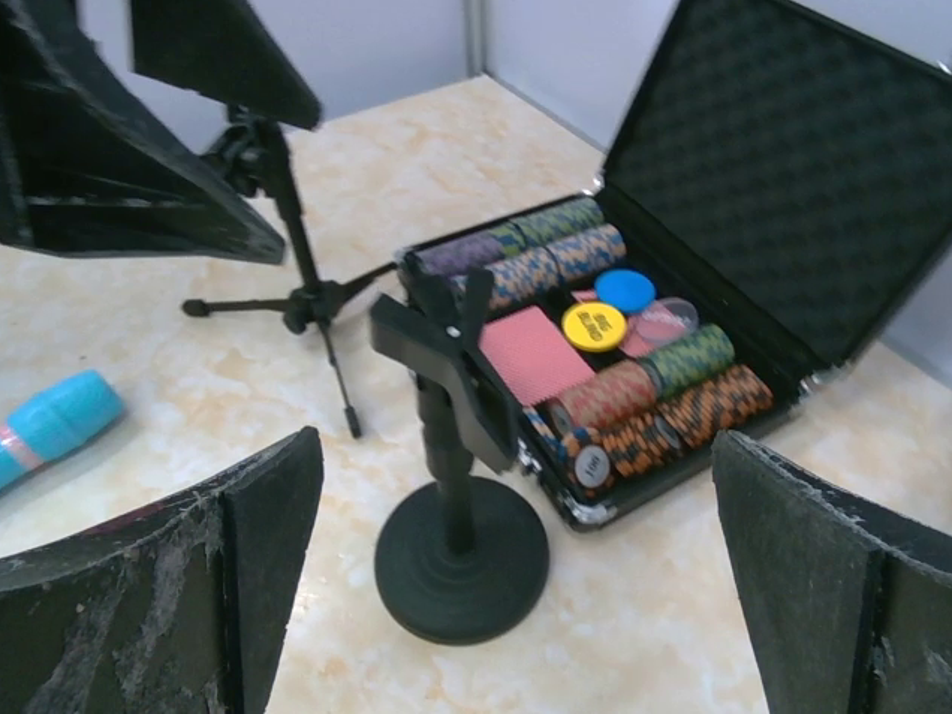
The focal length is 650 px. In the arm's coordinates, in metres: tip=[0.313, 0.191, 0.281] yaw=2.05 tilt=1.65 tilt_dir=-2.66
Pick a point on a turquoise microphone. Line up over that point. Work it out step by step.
Turquoise microphone: pixel (69, 413)
Where the gripper would land: below the picture
Gap right in the picture ≈ -0.301 m
Gap up in the picture ≈ 0.191 m
Picture right, in the arm's axes = (cos(yaw), sin(yaw)) = (cos(2.05), sin(2.05)) = (-0.461, 0.887)
Picture up, in the arm's axes = (-sin(yaw), cos(yaw)) = (-0.887, -0.461)
Move = gap right × picture right + gap up × picture up = -0.301 × (-0.461, 0.887) + 0.191 × (-0.887, -0.461) = (-0.031, -0.355) m
Goal = tip + move = (0.313, 0.191) + (-0.031, -0.355) = (0.282, -0.164) m
Length of the move = √((-0.031)² + (-0.355)²) = 0.356 m
Lined up before moving (within 0.02 m)? 0.356 ≥ 0.02, so no
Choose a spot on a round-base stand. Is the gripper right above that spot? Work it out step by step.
Round-base stand: pixel (461, 595)
Where the gripper would land: below the picture
Gap right in the picture ≈ -0.026 m
Gap up in the picture ≈ 0.081 m
Picture right, in the arm's axes = (cos(yaw), sin(yaw)) = (cos(2.05), sin(2.05)) = (-0.461, 0.887)
Picture up, in the arm's axes = (-sin(yaw), cos(yaw)) = (-0.887, -0.461)
Move = gap right × picture right + gap up × picture up = -0.026 × (-0.461, 0.887) + 0.081 × (-0.887, -0.461) = (-0.060, -0.060) m
Goal = tip + move = (0.313, 0.191) + (-0.060, -0.060) = (0.253, 0.131) m
Length of the move = √((-0.060)² + (-0.060)²) = 0.085 m
Lined up (within 0.02 m)? 0.085 ≥ 0.02, so no
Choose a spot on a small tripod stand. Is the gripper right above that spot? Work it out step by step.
Small tripod stand: pixel (250, 156)
Where the gripper would land: below the picture
Gap right in the picture ≈ -0.160 m
Gap up in the picture ≈ 0.265 m
Picture right, in the arm's axes = (cos(yaw), sin(yaw)) = (cos(2.05), sin(2.05)) = (-0.461, 0.887)
Picture up, in the arm's axes = (-sin(yaw), cos(yaw)) = (-0.887, -0.461)
Move = gap right × picture right + gap up × picture up = -0.160 × (-0.461, 0.887) + 0.265 × (-0.887, -0.461) = (-0.161, -0.264) m
Goal = tip + move = (0.313, 0.191) + (-0.161, -0.264) = (0.152, -0.073) m
Length of the move = √((-0.161)² + (-0.264)²) = 0.309 m
Lined up (within 0.02 m)? 0.309 ≥ 0.02, so no
